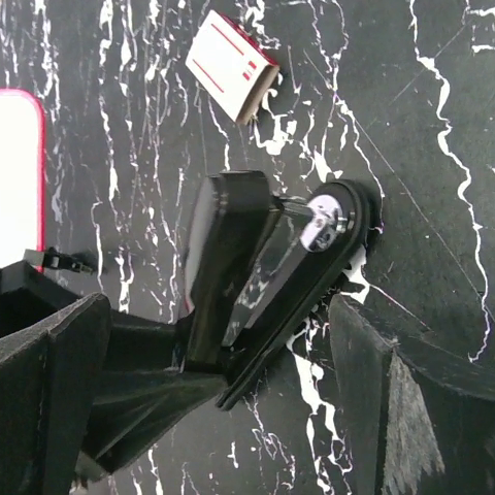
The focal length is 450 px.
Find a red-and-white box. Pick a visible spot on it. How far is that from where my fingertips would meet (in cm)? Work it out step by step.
Where the fingertips would meet: pixel (217, 305), depth ≈ 14.9 cm
Red-and-white box: pixel (229, 64), depth ≈ 26.9 cm
Ahead = object depth − fingertip depth = 26.9 − 14.9 = 12.0 cm
Right of the fingertips ≈ 0.1 cm
Down from the fingertips ≈ -13.1 cm
Total distance = √(ahead² + right² + down²) = √(12.0² + 0.1² + (-13.1)²) = 17.8 cm
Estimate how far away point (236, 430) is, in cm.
28.1
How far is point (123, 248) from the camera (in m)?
0.38
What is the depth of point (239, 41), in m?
0.26
